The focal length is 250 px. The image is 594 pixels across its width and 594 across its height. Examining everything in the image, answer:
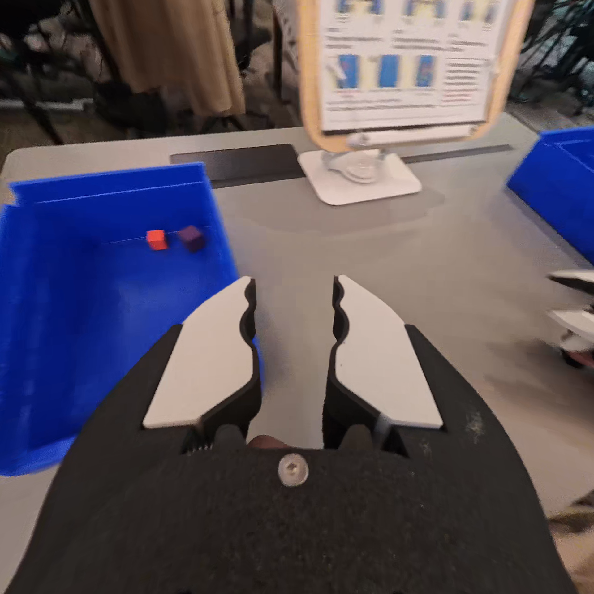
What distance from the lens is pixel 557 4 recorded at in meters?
2.098

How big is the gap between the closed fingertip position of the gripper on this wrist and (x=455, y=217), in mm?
480

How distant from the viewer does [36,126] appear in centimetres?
165.2

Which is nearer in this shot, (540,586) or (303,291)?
(540,586)

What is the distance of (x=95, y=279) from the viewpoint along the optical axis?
1.119ft

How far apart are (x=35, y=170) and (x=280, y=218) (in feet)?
1.433

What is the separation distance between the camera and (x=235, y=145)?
530 mm

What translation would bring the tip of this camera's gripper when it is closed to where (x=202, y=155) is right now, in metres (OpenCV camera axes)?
(-0.189, -0.277, 0.360)

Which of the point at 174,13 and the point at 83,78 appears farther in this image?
the point at 83,78

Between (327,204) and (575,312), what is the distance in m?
0.363

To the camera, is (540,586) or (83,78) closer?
(540,586)

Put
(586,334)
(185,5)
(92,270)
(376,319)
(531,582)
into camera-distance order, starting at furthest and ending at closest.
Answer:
(185,5) → (92,270) → (586,334) → (376,319) → (531,582)

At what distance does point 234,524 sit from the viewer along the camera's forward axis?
1.66 inches

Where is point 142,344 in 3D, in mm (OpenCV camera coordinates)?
(-189, 58, 305)

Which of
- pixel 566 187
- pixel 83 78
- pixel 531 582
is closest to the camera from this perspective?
pixel 531 582

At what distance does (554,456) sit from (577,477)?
27 millimetres

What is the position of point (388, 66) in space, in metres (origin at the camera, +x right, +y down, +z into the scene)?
(0.118, -0.295, 0.319)

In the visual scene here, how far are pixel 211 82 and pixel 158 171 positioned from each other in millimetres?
1189

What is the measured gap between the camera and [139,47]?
121.8 cm

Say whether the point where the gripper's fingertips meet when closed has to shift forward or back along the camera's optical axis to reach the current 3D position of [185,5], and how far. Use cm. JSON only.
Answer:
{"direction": "forward", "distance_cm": 80.1}

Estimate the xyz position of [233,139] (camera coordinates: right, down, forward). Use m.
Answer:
(-0.137, -0.342, 0.541)

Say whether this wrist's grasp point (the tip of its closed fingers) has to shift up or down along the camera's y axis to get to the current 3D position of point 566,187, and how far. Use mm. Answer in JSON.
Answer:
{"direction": "up", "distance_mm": 189}

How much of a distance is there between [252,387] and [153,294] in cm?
32.6

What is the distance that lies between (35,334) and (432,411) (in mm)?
348

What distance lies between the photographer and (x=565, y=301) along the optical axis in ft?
1.319

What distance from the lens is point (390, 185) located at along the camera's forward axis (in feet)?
1.660

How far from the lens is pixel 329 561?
0.039 meters
